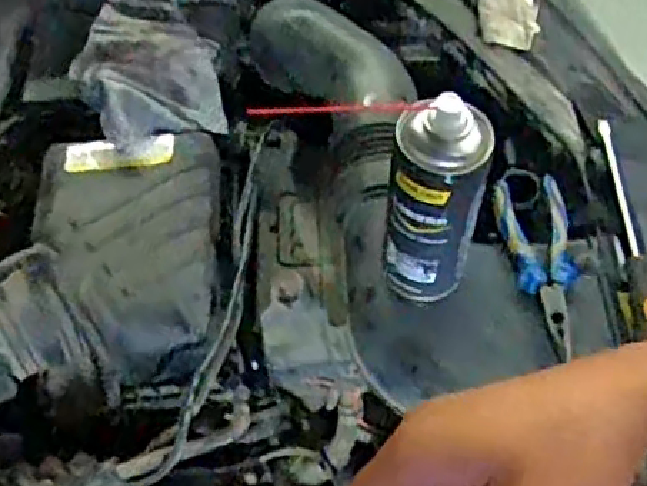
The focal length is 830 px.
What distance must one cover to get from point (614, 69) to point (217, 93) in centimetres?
40.1

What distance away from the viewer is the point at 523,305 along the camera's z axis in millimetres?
615

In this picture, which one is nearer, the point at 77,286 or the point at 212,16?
the point at 77,286

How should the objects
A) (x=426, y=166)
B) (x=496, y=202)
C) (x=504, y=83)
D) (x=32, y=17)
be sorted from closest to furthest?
(x=426, y=166)
(x=496, y=202)
(x=504, y=83)
(x=32, y=17)

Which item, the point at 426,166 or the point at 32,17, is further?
the point at 32,17

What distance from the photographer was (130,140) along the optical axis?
0.81 m

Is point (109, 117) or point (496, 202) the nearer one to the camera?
point (496, 202)

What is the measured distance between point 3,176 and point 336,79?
0.34 meters

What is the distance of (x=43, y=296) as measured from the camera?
0.71 m

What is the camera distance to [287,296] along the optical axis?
2.475ft

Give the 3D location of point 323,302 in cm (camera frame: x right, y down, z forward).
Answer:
(0.2, 5.4, 76.3)

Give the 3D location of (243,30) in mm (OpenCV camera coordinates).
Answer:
(-79, -218, 871)

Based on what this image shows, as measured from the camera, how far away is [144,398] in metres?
0.76

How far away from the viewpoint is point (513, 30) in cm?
79.0

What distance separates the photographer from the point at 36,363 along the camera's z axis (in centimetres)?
73.6

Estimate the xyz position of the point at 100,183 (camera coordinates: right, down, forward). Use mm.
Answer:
(-201, -55, 798)

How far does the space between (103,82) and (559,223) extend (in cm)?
43.6

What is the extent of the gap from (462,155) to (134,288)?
0.35 metres

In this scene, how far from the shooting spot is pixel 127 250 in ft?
2.50

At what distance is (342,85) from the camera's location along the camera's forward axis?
815 millimetres

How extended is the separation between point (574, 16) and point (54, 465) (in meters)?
0.64

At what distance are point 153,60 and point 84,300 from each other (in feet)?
0.84

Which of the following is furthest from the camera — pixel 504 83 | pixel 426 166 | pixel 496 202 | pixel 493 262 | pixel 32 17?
pixel 32 17
